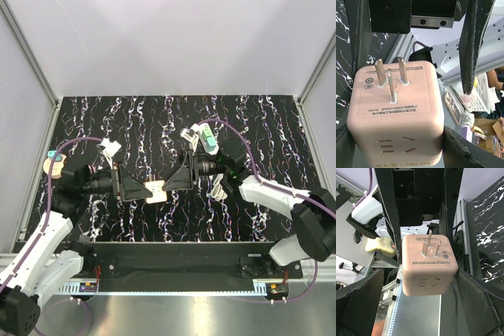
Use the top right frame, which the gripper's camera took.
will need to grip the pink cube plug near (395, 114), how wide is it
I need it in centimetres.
5.5 cm wide.
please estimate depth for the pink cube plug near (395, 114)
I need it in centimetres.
Looks like 12.0 cm.
